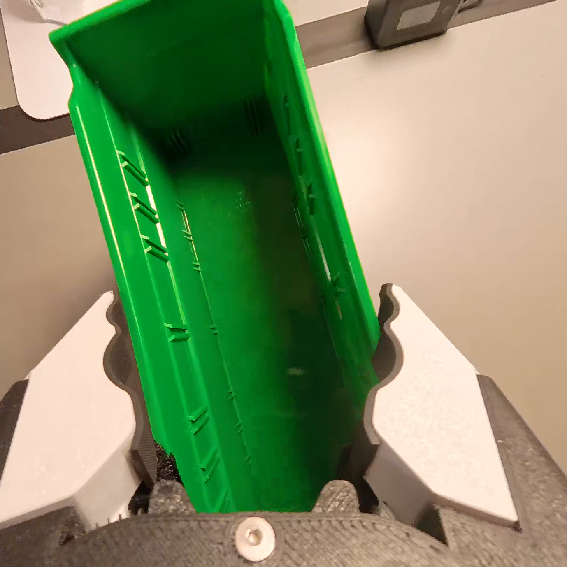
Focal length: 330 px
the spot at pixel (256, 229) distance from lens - 229 mm
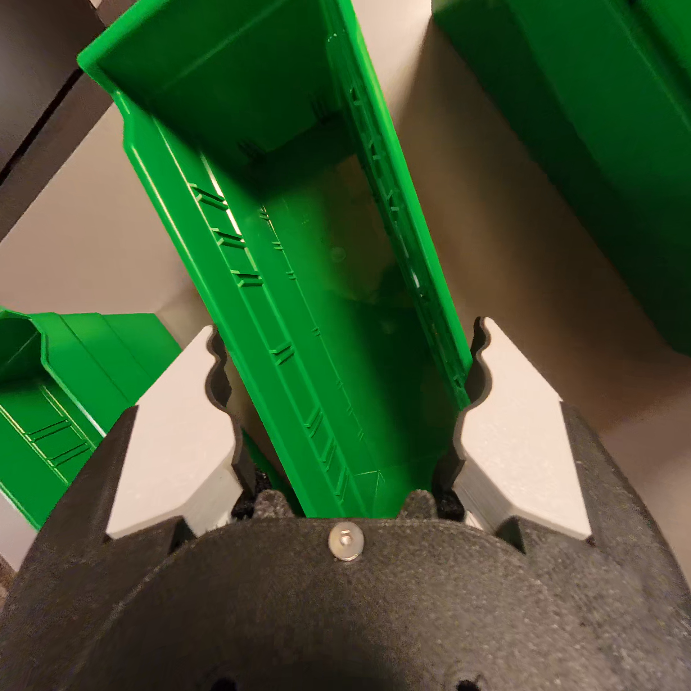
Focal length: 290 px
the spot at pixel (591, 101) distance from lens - 117 mm
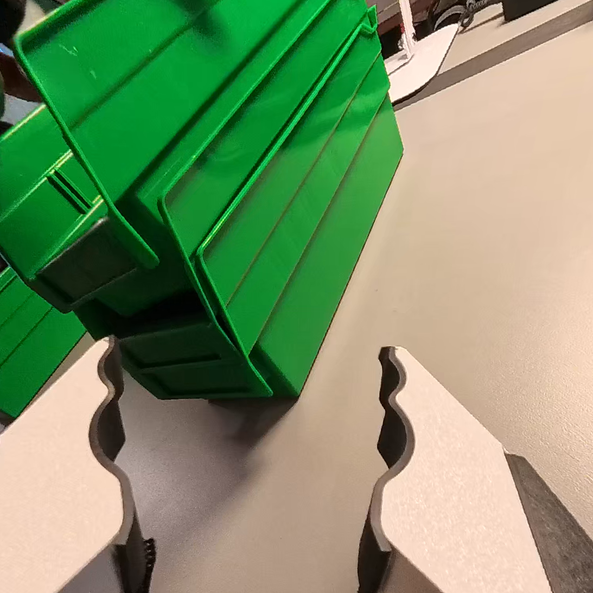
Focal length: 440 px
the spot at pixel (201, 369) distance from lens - 228 mm
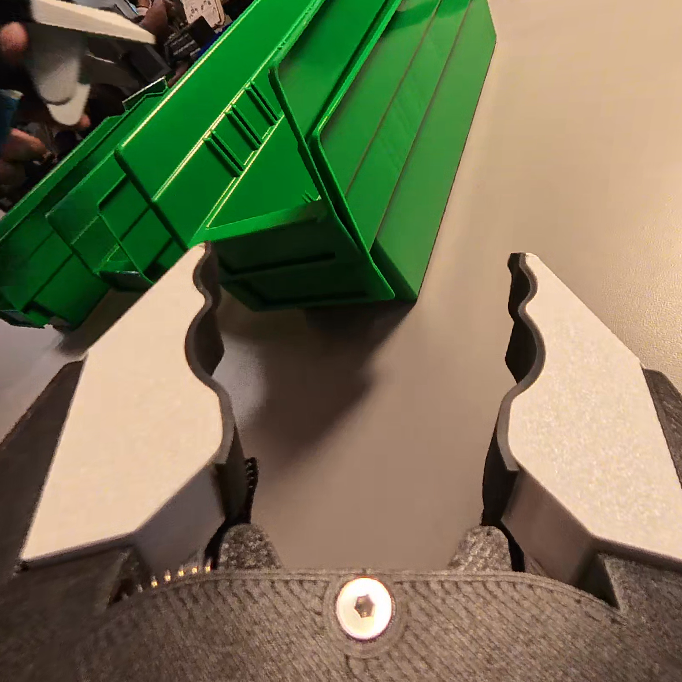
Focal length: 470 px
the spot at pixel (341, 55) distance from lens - 168 mm
